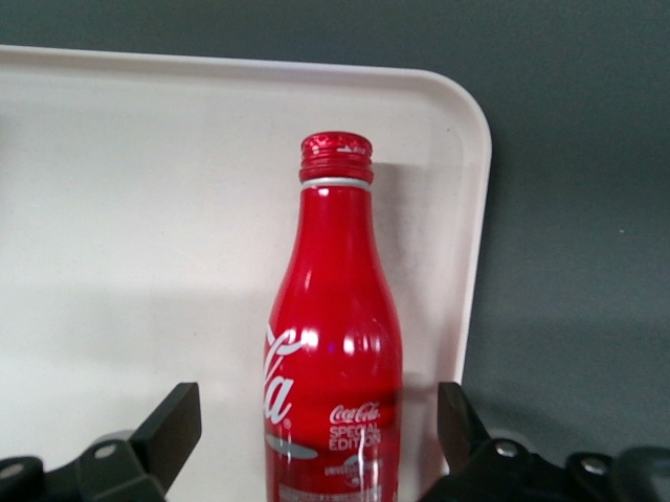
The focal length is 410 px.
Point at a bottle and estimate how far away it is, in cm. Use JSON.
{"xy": [335, 345], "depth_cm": 14.6}
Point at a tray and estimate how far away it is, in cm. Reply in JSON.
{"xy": [136, 188], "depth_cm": 20.5}
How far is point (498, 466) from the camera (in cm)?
8.8
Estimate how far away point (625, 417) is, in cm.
16.7
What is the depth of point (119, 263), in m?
0.20
